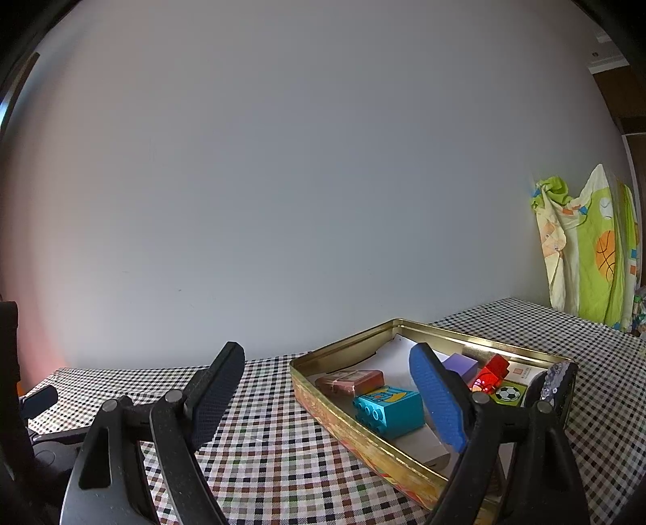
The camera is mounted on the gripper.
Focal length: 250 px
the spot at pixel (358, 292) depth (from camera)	432mm.
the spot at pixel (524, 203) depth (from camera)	479mm.
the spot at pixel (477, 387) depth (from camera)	184mm.
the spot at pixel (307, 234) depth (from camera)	404mm.
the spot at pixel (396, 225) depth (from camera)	428mm.
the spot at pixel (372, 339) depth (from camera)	357mm.
